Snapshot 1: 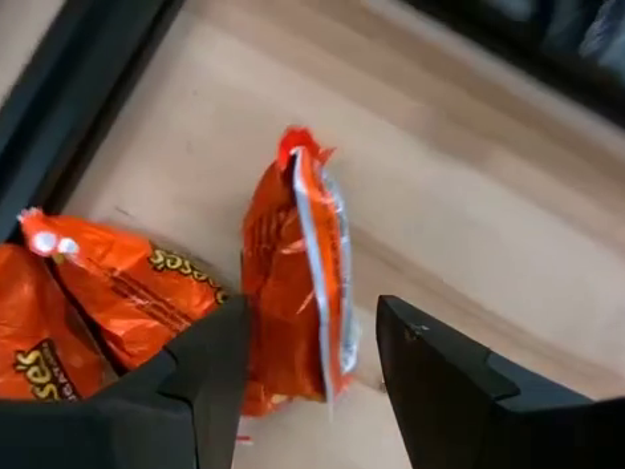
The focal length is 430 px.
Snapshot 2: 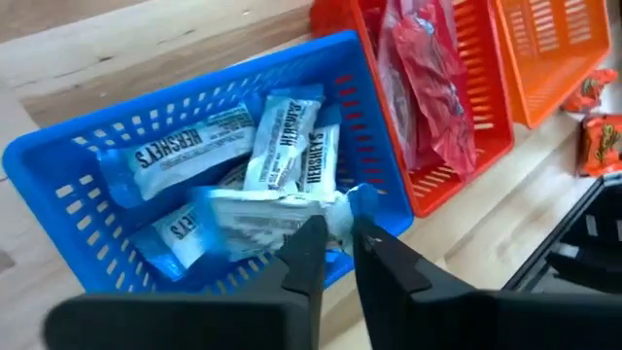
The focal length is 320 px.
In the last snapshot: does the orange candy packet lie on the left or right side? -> right
